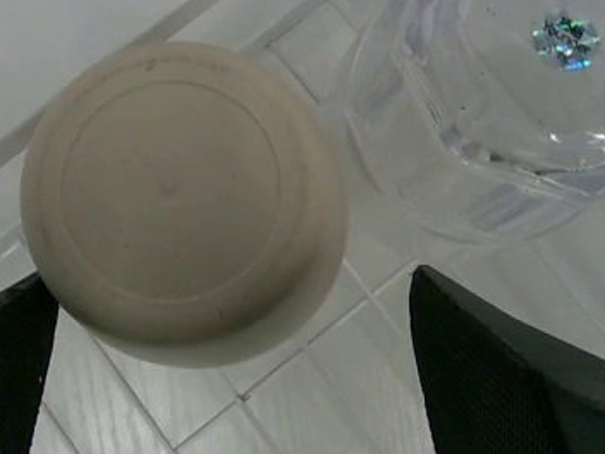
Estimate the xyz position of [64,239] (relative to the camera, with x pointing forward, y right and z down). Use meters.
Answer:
(0.119, -0.043, 0.002)

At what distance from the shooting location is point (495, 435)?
3.99 inches

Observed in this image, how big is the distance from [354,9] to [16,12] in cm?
13.9

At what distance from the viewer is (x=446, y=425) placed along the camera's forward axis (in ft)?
0.412

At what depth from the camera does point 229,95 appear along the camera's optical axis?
4.80 inches

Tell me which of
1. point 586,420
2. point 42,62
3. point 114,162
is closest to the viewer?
point 586,420

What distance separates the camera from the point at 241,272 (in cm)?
11.9

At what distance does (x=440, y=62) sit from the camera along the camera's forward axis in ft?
0.473

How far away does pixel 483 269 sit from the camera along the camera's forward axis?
26.6 centimetres

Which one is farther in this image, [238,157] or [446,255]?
[446,255]

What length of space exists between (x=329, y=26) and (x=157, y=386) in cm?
15.7

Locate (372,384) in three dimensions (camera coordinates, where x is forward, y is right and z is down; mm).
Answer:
(260, 26, 59)

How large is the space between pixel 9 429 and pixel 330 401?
15.8 cm

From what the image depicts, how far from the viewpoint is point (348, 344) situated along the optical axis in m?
0.261

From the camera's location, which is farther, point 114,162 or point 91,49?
point 91,49

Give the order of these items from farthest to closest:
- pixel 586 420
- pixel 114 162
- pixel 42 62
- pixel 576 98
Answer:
pixel 42 62 > pixel 576 98 > pixel 114 162 > pixel 586 420

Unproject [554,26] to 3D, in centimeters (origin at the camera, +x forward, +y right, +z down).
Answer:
(14.3, 5.2, -4.2)

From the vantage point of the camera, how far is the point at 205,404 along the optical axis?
10.05 inches

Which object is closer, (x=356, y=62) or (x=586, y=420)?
(x=586, y=420)

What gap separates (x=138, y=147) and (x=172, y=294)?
1.08 inches

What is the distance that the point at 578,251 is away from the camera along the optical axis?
26.9 centimetres

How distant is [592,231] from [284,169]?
187 millimetres
